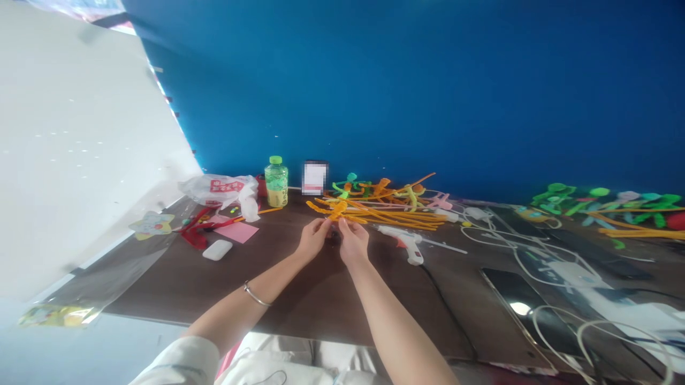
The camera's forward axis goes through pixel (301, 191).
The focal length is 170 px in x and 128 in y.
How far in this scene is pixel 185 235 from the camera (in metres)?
0.41

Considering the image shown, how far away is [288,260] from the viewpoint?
31.2 centimetres

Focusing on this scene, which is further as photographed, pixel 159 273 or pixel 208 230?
pixel 208 230

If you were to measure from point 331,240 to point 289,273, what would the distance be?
151 millimetres

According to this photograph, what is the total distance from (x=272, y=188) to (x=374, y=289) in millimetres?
360

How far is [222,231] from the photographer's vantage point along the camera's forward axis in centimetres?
44.1

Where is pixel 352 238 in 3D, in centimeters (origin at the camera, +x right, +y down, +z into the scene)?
(10.2, 12.3, 33.8)

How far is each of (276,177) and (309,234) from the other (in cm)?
20.9

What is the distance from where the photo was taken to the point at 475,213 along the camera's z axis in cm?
54.9

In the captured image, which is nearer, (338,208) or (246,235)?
(338,208)

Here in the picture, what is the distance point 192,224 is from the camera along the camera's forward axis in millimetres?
449

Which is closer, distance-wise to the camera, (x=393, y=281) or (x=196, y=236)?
(x=393, y=281)

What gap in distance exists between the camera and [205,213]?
0.50 meters

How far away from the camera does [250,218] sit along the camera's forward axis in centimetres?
42.9

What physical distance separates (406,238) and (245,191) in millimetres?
441

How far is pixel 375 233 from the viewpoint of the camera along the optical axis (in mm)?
454

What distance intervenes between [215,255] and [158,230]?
0.552 feet

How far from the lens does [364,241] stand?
1.130 ft

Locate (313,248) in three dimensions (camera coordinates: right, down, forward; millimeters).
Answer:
(23, 147, 335)

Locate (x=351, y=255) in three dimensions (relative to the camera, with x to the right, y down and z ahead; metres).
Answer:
(0.094, 0.160, 0.323)

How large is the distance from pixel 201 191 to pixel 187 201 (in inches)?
2.07
